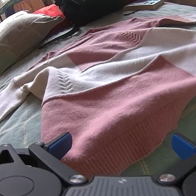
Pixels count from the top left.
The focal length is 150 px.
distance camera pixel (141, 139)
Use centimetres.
About 17.2 cm.
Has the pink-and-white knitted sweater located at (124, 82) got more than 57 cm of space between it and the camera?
No.
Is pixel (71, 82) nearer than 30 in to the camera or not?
Yes.
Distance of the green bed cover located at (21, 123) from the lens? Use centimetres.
About 27.9 cm.
